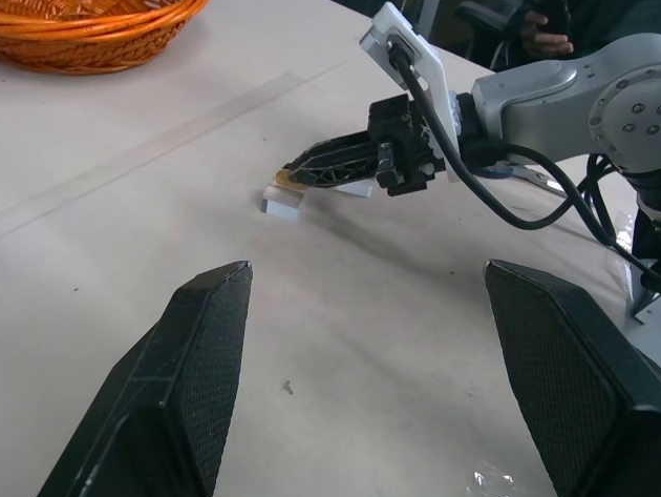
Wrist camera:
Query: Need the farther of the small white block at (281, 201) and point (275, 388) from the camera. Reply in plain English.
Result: When the small white block at (281, 201) and point (275, 388) are compared by camera distance, the farther is the small white block at (281, 201).
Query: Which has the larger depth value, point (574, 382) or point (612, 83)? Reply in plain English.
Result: Seen from the camera, of point (574, 382) and point (612, 83) the further one is point (612, 83).
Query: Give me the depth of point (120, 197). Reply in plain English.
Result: From where the picture was taken, point (120, 197) is about 30.1 centimetres away.
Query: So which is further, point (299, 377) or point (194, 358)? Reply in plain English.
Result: Comparing how far point (299, 377) and point (194, 358) are from the camera, the farther is point (299, 377).
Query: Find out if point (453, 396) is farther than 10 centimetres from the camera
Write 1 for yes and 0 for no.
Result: 1
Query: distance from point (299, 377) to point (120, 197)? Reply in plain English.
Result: Measured in 3D, the distance from point (299, 377) to point (120, 197) is 18.9 centimetres.
